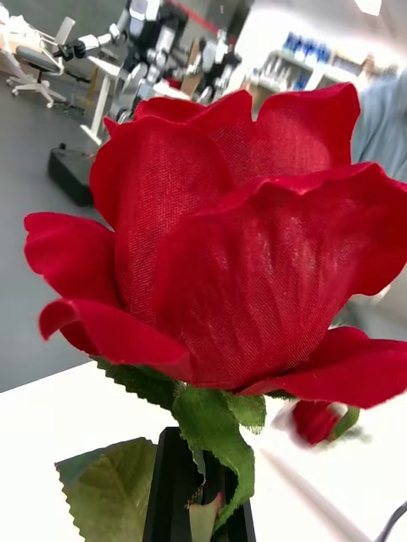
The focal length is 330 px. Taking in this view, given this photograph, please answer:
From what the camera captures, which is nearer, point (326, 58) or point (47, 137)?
point (47, 137)

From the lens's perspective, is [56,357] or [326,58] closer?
[56,357]

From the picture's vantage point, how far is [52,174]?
264.7cm

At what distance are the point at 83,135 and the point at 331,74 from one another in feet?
12.872

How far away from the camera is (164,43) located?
212.8cm

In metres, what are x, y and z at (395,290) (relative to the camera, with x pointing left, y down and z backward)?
(-1.140, 0.116, -1.944)

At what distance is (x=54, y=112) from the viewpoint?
163.63 inches

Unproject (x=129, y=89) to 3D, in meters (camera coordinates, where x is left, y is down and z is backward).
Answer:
(0.518, -1.306, -2.362)

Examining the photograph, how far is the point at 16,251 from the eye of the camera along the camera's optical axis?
186.0 centimetres

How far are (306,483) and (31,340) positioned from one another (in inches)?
51.21

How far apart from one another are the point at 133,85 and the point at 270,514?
256.3 centimetres

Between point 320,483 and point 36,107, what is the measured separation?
4.739m

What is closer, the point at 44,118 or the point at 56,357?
the point at 56,357

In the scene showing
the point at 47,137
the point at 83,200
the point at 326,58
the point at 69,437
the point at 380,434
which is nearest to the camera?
the point at 69,437

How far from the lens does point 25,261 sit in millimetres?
1827

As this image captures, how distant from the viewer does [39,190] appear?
2456 mm

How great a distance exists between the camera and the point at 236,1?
205.18 inches

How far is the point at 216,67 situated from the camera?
3.290m

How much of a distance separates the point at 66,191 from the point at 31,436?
2.438 m

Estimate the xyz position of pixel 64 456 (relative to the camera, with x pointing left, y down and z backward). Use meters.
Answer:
(0.174, 0.236, -0.419)

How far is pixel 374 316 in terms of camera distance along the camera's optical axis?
1.953m

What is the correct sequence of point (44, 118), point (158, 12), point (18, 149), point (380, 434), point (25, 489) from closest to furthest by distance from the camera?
point (25, 489) → point (380, 434) → point (158, 12) → point (18, 149) → point (44, 118)

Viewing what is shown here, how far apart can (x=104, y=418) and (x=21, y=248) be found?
1710 millimetres
